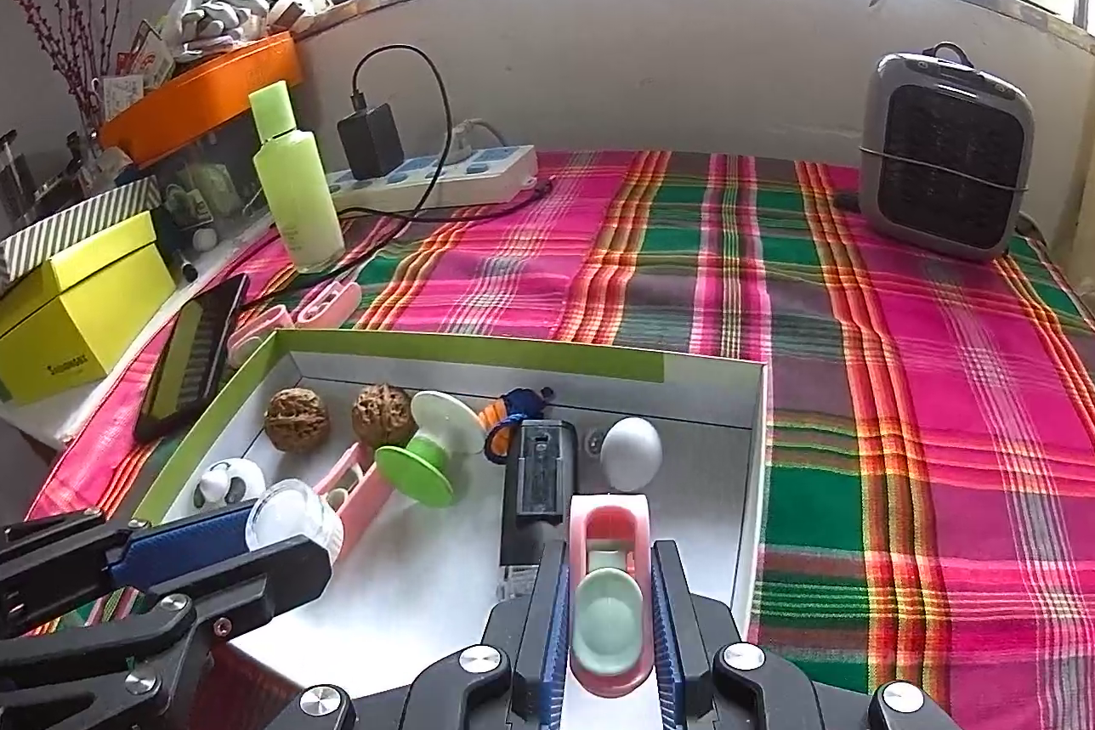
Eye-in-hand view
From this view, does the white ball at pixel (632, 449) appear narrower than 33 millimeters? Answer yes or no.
yes
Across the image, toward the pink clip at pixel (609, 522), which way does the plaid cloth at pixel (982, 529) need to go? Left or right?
left
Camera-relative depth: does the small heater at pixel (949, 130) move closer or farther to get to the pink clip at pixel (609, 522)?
closer
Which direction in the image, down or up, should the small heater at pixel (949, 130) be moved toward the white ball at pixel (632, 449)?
down
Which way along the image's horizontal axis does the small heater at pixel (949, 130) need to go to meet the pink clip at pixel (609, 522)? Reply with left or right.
left
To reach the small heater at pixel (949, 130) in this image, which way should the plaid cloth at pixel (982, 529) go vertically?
up
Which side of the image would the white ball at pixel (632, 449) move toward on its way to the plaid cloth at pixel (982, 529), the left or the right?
right
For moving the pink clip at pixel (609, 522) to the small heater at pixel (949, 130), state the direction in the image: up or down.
up
